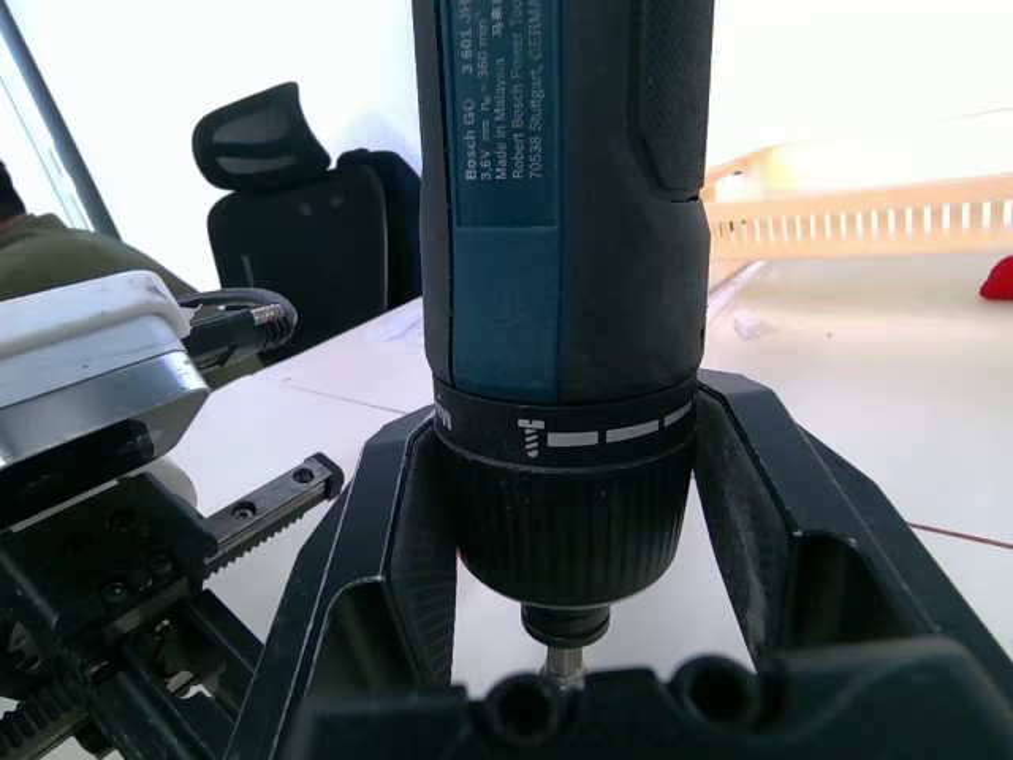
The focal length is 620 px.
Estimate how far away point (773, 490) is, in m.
0.064
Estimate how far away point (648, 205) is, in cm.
6.8
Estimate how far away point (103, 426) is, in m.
0.102
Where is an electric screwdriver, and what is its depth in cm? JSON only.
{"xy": [564, 106], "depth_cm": 6.3}
